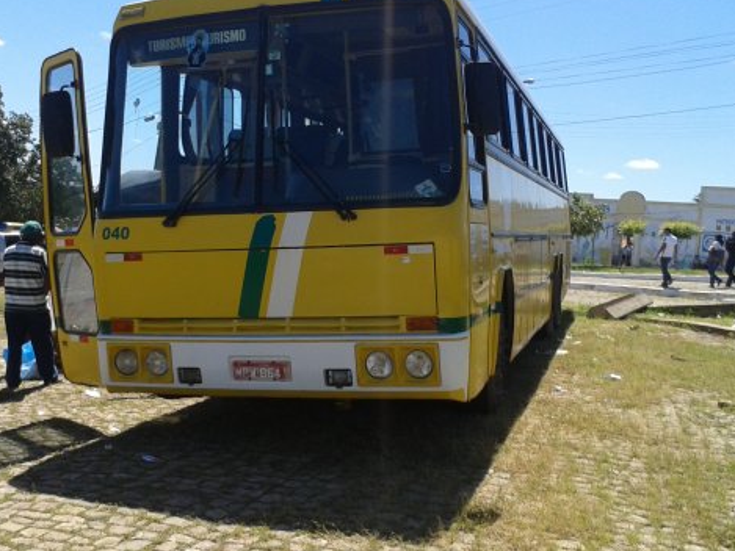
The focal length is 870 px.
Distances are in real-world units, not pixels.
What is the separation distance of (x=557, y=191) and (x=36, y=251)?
26.6 ft

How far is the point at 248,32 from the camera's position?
5.88 metres

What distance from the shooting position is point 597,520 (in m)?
4.97

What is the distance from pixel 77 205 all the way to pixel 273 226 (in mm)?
1679

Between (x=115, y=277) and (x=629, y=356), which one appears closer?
(x=115, y=277)

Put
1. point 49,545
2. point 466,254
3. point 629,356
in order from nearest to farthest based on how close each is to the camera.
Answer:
point 49,545 < point 466,254 < point 629,356

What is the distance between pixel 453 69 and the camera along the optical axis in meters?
5.68

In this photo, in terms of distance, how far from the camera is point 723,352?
12.3m

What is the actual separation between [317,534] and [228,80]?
3.09 meters

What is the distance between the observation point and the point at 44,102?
623 centimetres

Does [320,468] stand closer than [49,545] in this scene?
No

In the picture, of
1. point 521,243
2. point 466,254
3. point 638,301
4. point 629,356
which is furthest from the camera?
point 638,301

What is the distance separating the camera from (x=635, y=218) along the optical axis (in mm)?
53717

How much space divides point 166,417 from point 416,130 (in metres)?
3.75

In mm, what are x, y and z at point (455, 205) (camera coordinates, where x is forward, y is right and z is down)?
(5470, 548, -438)

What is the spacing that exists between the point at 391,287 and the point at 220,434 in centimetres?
243

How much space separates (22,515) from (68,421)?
2762mm

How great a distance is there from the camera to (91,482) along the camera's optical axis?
560 centimetres

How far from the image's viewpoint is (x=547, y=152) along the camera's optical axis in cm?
1265

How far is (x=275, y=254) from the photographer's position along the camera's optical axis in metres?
5.65

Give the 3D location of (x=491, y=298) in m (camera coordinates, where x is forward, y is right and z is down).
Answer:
(6.59, 0.93, 0.17)

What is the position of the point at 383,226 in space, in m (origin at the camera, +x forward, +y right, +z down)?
(5.47, 0.10, -0.31)
